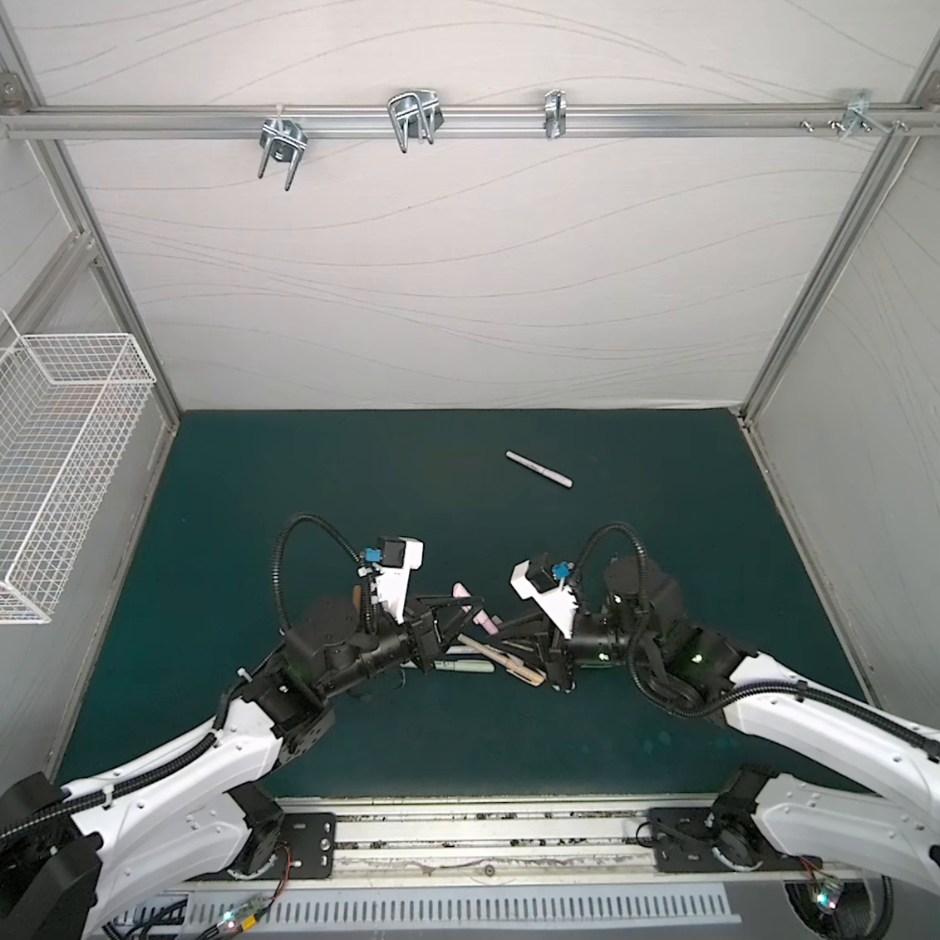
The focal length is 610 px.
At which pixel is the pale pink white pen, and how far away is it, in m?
(541, 468), 1.150 m
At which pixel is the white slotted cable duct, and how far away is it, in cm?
(534, 905), 71.9 cm
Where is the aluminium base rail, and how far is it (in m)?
(403, 847), 0.763 m
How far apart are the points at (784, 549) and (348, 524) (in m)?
0.799
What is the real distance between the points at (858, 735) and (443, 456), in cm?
79.2
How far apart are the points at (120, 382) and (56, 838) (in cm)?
49.4
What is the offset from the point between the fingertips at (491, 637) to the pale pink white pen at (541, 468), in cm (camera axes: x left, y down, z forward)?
-12.7, -20.8, 40.0
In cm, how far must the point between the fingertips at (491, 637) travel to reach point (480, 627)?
2.6
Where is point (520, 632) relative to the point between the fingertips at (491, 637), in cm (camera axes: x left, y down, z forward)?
-3.0, -1.7, -4.2
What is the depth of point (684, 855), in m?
0.745
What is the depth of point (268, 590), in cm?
56.7
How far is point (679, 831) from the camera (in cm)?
75.9
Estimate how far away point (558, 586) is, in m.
0.661
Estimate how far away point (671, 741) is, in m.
0.838
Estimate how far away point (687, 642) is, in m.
0.634
